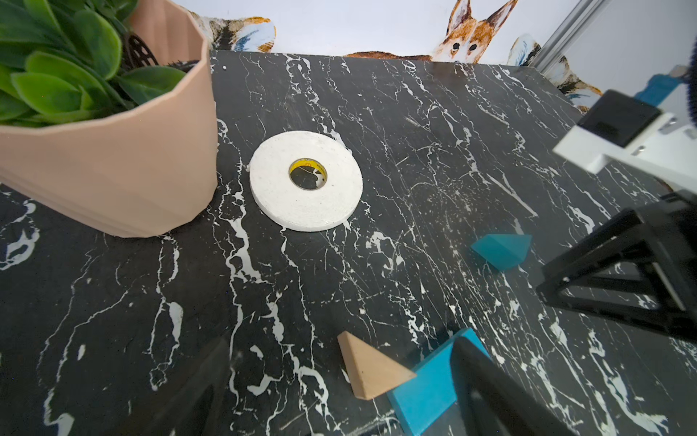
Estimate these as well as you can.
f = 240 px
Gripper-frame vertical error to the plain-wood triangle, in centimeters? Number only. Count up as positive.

-8

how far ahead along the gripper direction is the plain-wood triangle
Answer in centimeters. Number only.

4

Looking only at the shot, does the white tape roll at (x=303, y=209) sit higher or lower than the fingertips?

Higher

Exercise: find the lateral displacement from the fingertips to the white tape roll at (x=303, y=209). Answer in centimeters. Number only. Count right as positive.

-4

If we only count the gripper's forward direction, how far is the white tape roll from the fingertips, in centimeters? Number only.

15

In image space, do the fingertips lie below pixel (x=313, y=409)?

Nope

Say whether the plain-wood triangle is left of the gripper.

Nope

